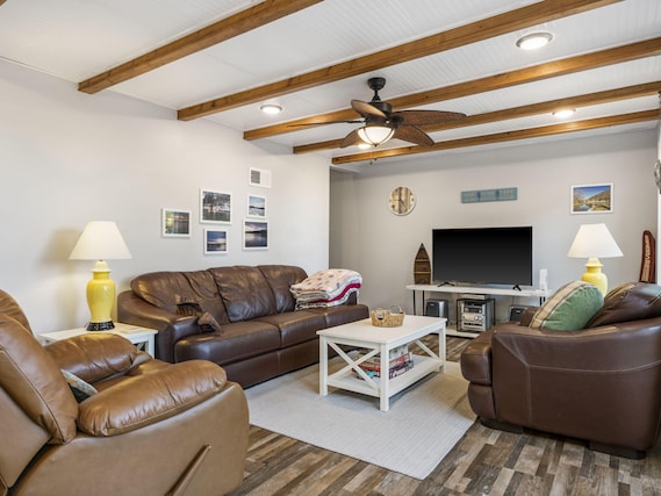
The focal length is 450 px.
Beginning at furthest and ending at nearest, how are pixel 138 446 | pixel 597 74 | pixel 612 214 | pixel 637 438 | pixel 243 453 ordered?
pixel 612 214
pixel 597 74
pixel 637 438
pixel 243 453
pixel 138 446

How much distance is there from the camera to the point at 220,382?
190 centimetres

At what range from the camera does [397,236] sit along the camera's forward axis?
22.9ft

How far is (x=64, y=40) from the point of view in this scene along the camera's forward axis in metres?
2.89

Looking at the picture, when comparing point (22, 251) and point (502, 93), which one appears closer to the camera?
point (22, 251)

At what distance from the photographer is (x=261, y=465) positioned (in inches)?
94.0

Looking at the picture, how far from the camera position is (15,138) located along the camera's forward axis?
10.7 ft

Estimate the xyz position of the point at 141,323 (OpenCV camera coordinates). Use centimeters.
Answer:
(-145, 58, 346)

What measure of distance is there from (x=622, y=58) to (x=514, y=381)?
221cm

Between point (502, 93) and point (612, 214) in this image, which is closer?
point (502, 93)

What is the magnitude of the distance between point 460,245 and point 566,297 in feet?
11.2

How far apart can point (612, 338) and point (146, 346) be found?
297 cm

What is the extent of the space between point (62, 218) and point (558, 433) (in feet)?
12.3

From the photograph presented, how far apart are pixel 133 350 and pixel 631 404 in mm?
2681

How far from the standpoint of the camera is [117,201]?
12.9 feet

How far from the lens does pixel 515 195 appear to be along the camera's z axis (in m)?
6.01

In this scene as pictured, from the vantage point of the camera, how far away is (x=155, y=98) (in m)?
4.06

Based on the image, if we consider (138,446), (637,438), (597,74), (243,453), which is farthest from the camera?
(597,74)

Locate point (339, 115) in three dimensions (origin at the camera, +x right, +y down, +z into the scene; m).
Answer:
(0.09, -1.28, 4.41)

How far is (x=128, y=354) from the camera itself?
97.0 inches

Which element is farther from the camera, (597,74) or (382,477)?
(597,74)

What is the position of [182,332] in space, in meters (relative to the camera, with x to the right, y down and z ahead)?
(-1.09, 0.62, 3.33)

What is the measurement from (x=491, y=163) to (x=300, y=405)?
4.43 meters
